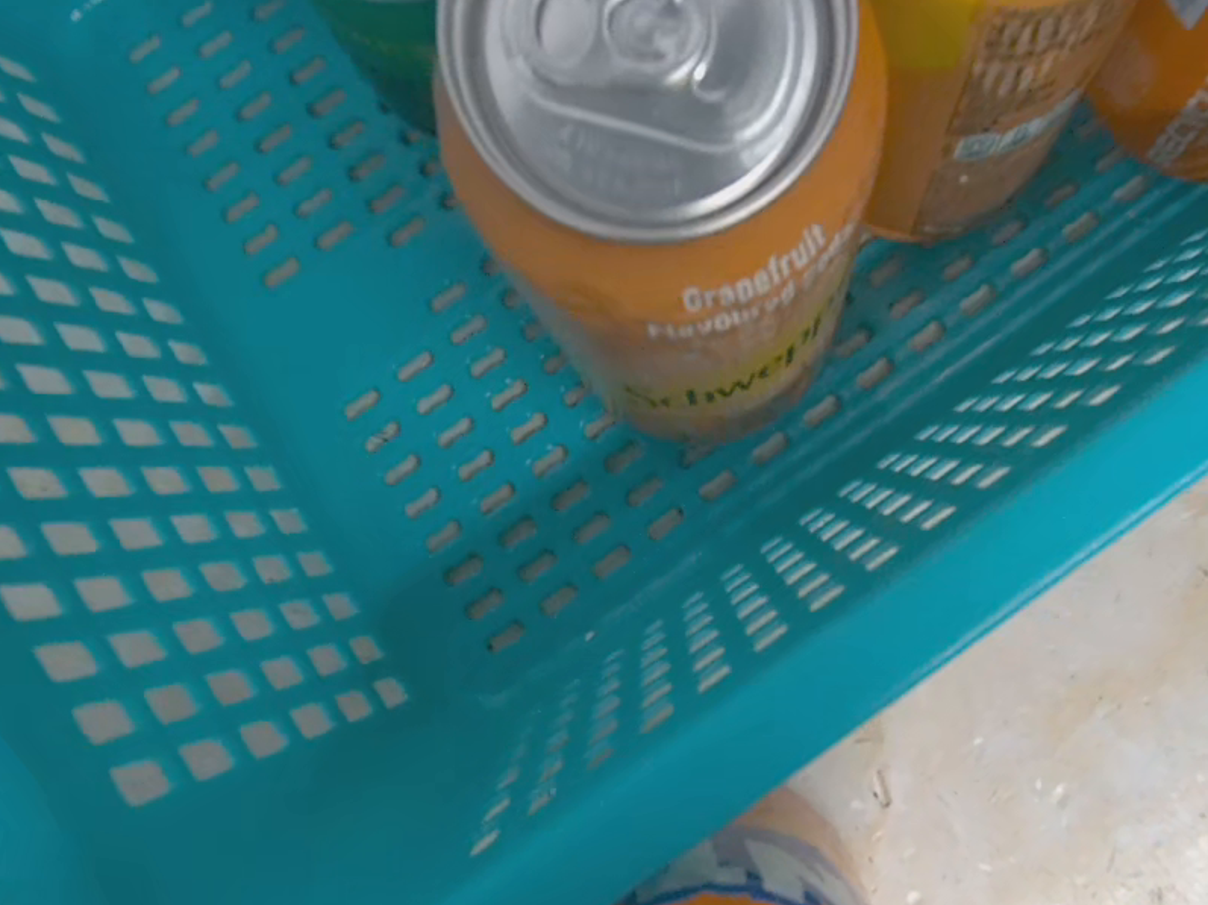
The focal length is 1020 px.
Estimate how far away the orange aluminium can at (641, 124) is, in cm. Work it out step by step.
Actual span ≈ 5.7 cm
Edges: (440, 124), (882, 124)
Span in pixels = 882 - 440 = 442 px
Distance = focal length · actual span / span in pixels = 1020 · 5.7 / 442 = 13.2 cm
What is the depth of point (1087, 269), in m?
0.241
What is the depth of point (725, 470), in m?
0.237
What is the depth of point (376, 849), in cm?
16.9
